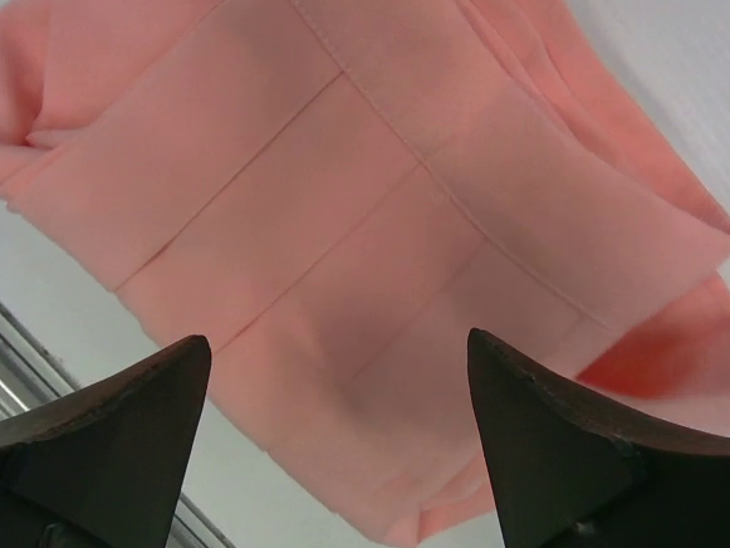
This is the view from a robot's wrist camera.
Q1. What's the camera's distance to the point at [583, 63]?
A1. 0.187 meters.

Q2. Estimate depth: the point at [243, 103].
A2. 0.201 meters.

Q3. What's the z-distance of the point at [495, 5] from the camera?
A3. 0.183 meters.

